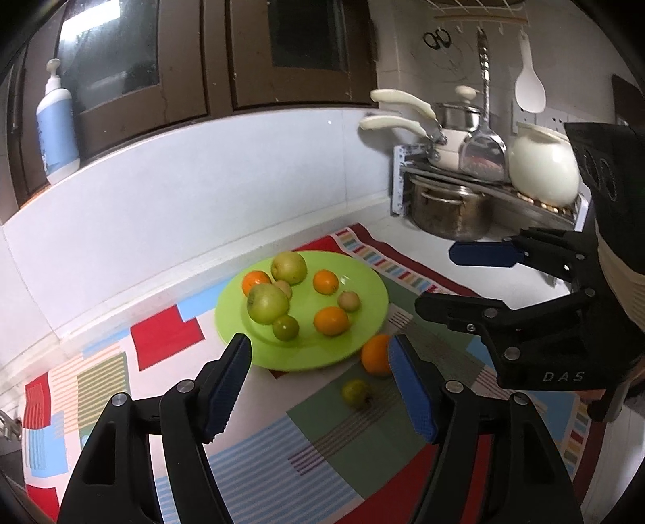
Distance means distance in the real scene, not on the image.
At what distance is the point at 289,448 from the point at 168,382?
0.16 m

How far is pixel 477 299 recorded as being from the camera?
10.9cm

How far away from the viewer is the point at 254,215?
374 mm

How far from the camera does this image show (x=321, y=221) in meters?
0.45

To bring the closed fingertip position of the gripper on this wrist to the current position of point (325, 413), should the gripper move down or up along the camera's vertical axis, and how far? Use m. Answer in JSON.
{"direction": "down", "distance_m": 0.094}

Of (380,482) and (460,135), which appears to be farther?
(460,135)

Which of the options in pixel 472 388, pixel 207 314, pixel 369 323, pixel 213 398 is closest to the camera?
pixel 213 398

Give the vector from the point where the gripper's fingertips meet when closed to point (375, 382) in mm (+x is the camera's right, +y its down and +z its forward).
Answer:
(55, 73, 93)

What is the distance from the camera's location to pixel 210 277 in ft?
1.15

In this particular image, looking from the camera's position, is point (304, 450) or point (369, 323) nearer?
point (304, 450)

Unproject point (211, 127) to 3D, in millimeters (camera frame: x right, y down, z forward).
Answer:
(-146, -197, 269)

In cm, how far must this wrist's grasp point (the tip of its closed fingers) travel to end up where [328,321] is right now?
13.2

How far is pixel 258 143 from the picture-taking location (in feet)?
1.06

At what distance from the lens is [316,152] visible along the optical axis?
391 millimetres

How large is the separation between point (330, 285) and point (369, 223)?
0.25m

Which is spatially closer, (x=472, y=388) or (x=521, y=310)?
(x=521, y=310)

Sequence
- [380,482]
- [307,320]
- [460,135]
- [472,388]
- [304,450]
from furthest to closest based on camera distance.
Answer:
[460,135] → [307,320] → [472,388] → [304,450] → [380,482]

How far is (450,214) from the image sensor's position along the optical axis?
41.8 centimetres

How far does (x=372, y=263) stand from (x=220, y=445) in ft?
1.10

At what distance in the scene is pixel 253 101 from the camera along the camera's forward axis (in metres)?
0.34

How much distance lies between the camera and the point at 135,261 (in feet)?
0.92

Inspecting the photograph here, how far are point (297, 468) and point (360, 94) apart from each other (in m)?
0.65

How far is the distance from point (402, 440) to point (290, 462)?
0.10m

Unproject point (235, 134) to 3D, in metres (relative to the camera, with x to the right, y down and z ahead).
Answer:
(-0.118, -0.196, 0.295)

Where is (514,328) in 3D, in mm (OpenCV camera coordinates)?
(87, 25, 84)

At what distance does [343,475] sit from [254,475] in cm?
7.4

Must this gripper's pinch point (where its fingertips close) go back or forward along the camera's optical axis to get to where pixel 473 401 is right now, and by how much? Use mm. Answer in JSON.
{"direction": "back", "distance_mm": 69}
